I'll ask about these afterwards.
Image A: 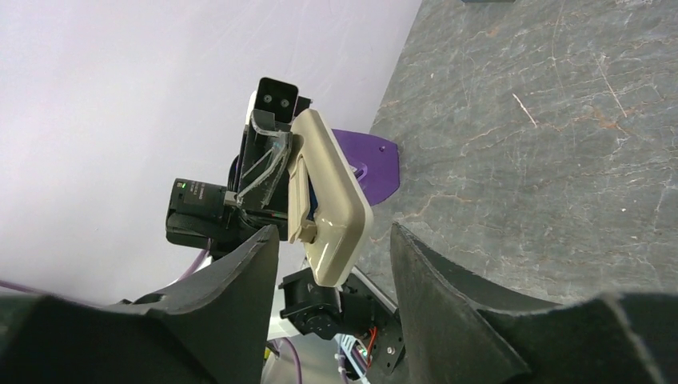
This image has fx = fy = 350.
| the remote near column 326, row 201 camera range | 17.0 centimeters |
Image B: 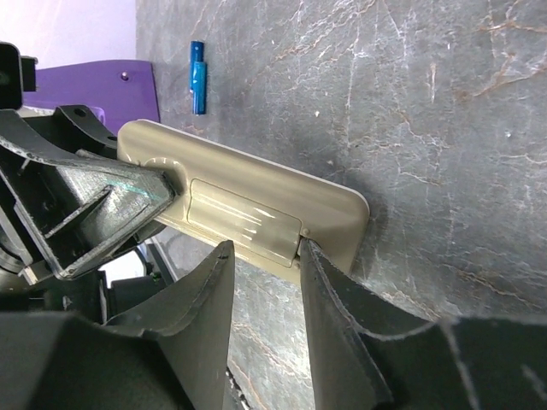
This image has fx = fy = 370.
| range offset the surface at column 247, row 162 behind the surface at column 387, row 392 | 11.1 centimeters |
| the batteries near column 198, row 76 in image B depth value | 30.8 centimeters |
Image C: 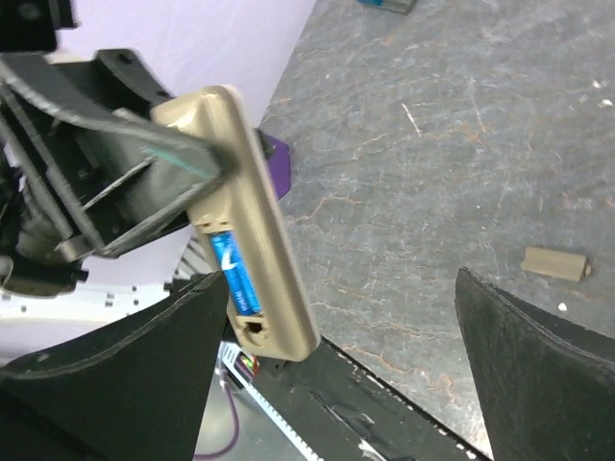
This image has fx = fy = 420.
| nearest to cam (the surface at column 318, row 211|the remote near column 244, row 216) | The remote near column 244, row 216 |
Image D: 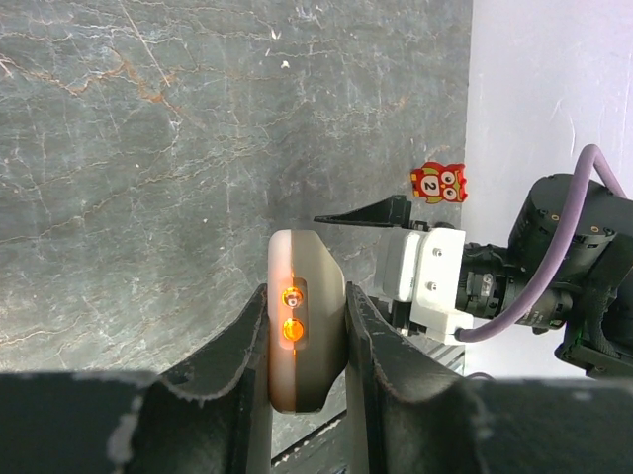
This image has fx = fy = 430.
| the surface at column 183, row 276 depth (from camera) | 29.3 centimeters |
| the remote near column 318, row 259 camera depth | 11.7 centimeters |
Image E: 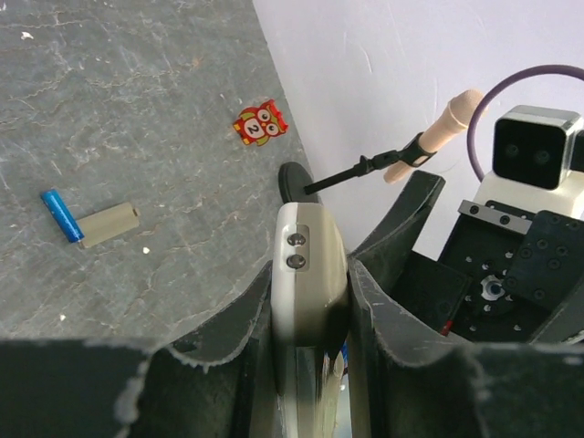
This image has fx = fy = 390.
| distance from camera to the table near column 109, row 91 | 39.8 centimeters |
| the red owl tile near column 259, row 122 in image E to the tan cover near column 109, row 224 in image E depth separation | 21.7 centimeters |
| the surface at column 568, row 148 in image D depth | 72.5 centimeters |
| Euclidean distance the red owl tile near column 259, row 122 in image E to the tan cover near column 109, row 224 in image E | 28.3 centimeters |
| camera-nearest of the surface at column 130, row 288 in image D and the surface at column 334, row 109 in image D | The surface at column 130, row 288 in image D |
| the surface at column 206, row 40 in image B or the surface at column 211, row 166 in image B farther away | The surface at column 206, row 40 in image B |
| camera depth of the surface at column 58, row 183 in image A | 61.9 centimeters |
